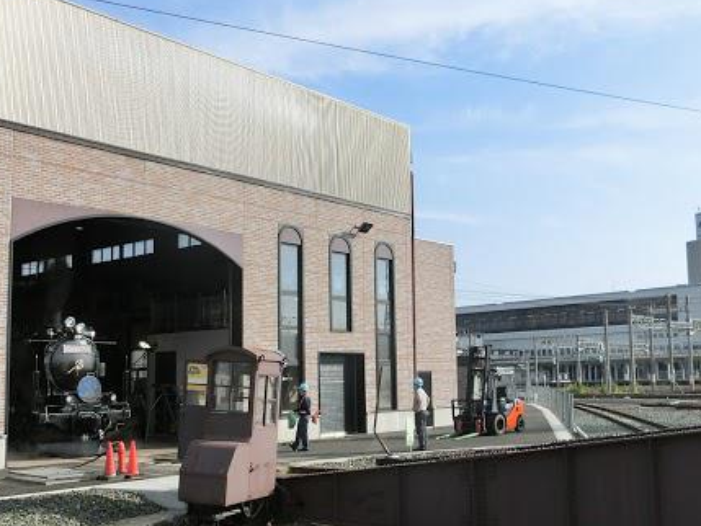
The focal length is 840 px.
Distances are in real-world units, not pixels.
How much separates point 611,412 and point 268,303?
16888 mm

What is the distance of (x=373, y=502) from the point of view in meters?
12.6

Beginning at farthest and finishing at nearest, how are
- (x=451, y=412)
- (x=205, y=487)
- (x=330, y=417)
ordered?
(x=451, y=412)
(x=330, y=417)
(x=205, y=487)

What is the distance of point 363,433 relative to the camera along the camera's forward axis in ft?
93.2

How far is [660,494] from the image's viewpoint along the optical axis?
29.8 ft

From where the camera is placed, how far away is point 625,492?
9474 mm

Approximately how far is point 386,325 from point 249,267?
6647 millimetres

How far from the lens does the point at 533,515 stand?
10.5 meters

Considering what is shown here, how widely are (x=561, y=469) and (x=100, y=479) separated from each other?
9549mm

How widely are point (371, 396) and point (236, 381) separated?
1680 centimetres

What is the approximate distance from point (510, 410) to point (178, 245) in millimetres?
12337

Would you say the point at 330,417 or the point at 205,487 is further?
the point at 330,417

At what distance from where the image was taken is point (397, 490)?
12241 millimetres

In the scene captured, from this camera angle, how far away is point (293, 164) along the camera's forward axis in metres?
27.4

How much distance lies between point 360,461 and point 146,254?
46.2ft

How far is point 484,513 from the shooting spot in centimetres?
1107

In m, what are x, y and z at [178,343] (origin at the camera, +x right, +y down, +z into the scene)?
(-5.99, 2.85, 29.82)

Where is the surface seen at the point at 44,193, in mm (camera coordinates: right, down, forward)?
(-7183, -1625, 20394)

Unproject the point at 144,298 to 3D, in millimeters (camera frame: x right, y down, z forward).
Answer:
(-7585, 1318, 31583)

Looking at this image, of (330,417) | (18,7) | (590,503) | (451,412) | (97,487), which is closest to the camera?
(590,503)

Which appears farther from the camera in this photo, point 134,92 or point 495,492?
point 134,92

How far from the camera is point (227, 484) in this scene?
37.8ft
